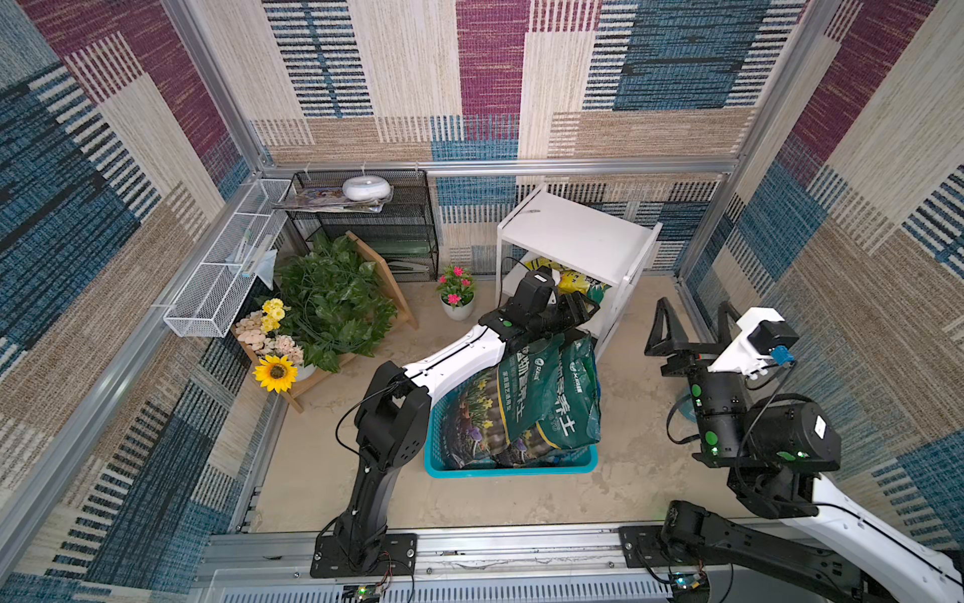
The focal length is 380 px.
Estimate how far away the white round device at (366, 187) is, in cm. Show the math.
Actual span ≈ 11.5 cm
Endpoints: (341, 187), (390, 187)
Span in the image = 390 - 341 = 49 px
Depth = focal length * actual span / span in the image = 380 * 11.5 / 49 = 89.2 cm
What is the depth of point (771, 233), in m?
0.879
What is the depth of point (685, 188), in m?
1.036
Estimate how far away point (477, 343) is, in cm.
61.6
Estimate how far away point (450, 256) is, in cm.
120.5
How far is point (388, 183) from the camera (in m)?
0.920
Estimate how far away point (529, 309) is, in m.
0.680
